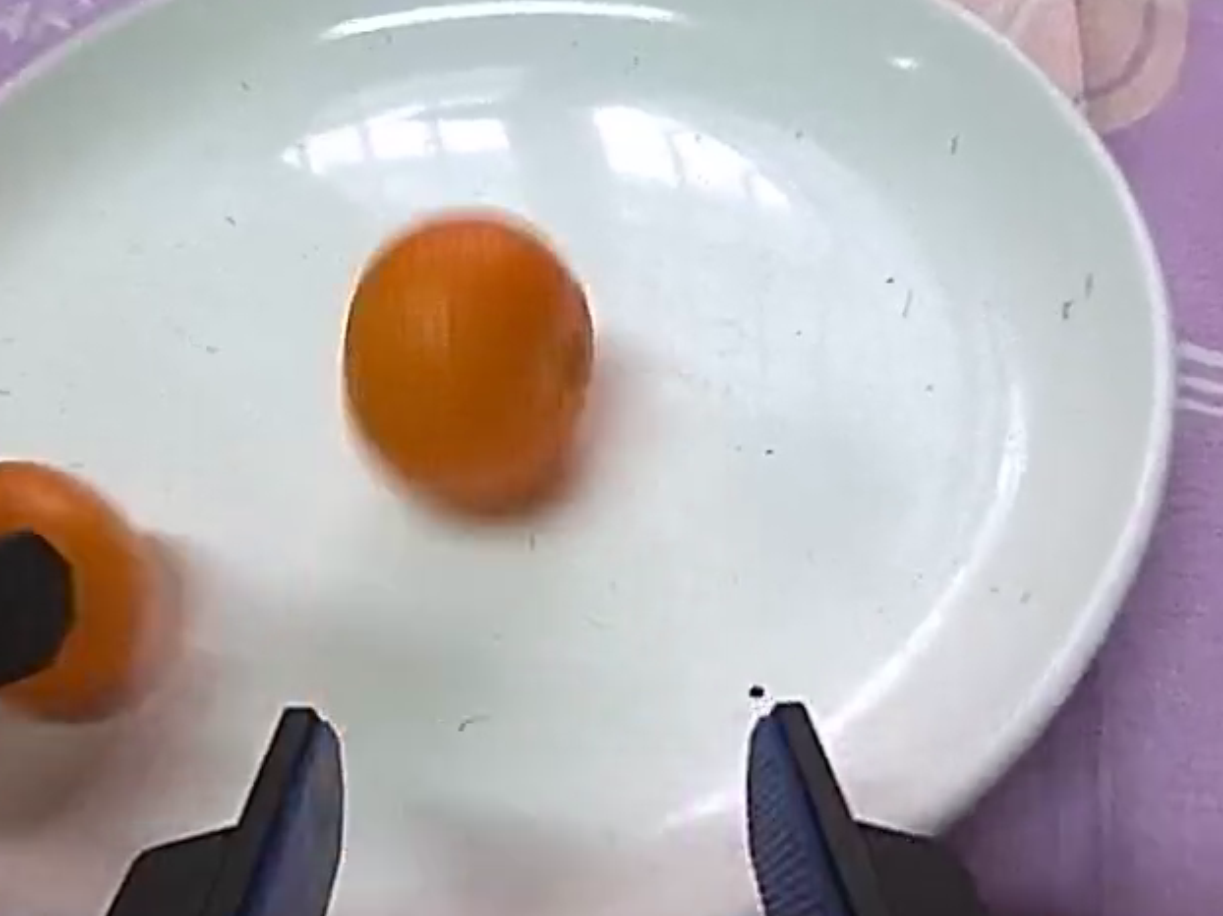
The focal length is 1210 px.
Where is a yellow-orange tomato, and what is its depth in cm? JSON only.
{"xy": [465, 352], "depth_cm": 18.1}
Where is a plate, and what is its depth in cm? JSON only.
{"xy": [879, 405], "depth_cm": 20.1}
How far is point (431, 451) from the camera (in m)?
0.19
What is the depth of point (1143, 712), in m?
0.16
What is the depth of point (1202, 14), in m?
0.25
